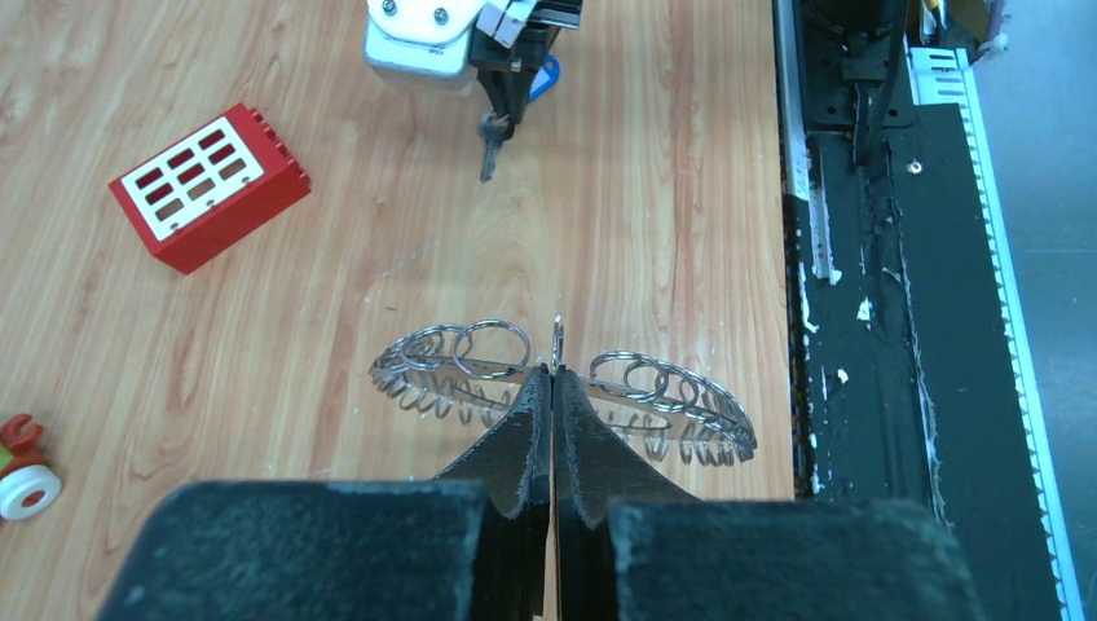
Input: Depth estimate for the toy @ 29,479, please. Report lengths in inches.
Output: Roughly 11.8in.
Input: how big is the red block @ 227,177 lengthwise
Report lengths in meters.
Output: Roughly 0.099m.
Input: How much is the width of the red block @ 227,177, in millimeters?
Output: Roughly 69mm.
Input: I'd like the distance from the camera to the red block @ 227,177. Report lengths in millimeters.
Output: Roughly 340mm.
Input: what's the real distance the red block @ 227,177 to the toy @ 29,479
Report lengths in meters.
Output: Roughly 0.197m.
